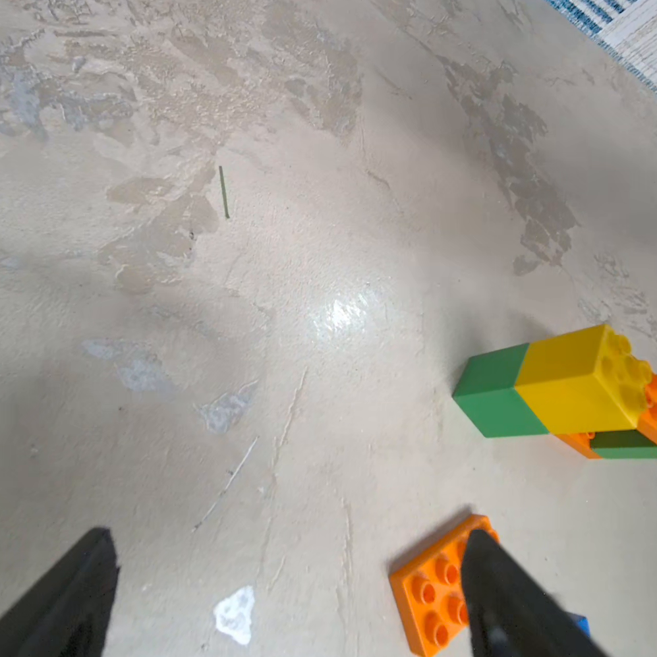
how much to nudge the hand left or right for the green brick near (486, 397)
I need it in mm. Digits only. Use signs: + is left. -101
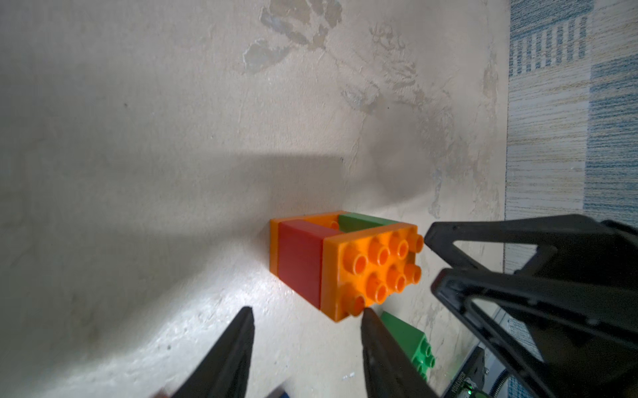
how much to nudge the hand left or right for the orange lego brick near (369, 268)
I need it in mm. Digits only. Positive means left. -28
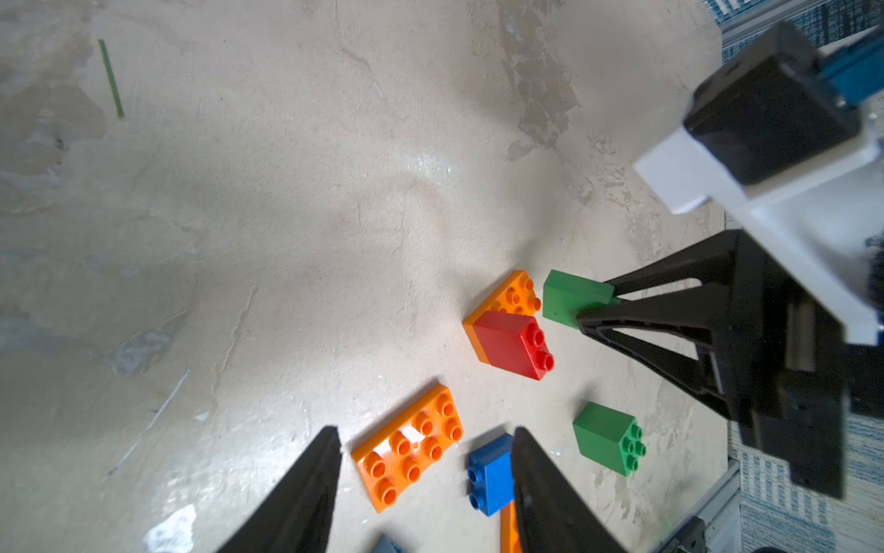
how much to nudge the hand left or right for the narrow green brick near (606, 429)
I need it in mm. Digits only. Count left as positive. -146
